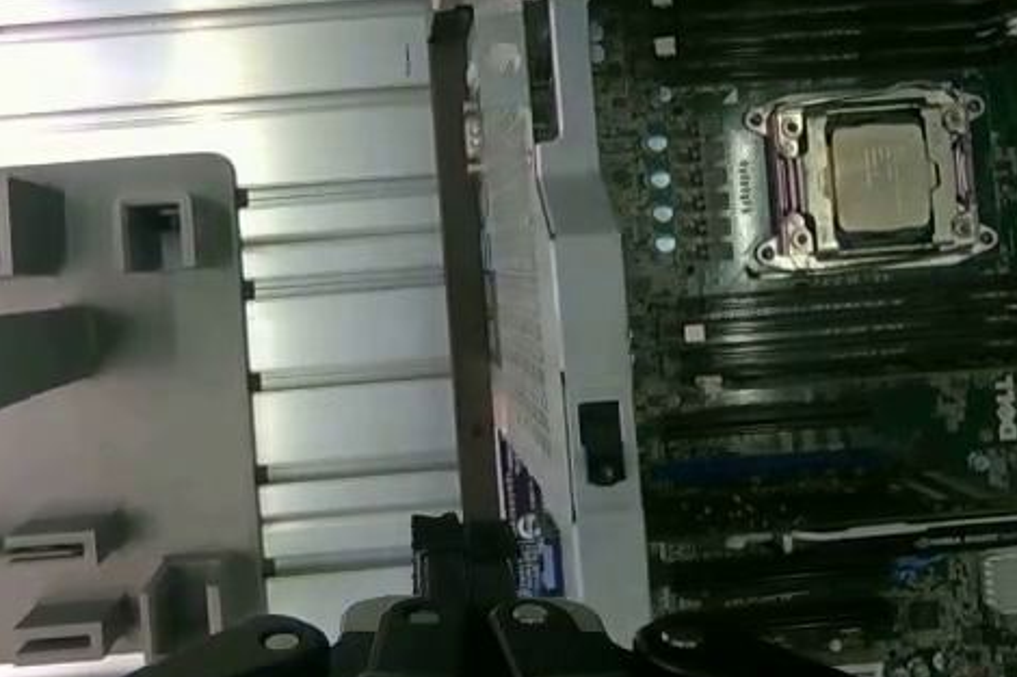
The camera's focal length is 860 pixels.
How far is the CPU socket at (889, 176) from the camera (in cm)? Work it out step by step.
Real span ≈ 8.6 cm
Opposite edges: (772, 185), (972, 171)
Span in the image = sqrt((972 - 772)^2 + (185 - 171)^2) = 200 px
Depth = focal length * real span / span in the image = 860 * 8.6 / 200 = 37.0 cm
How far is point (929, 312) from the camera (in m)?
0.35
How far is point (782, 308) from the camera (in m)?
0.35
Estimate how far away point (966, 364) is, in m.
0.35
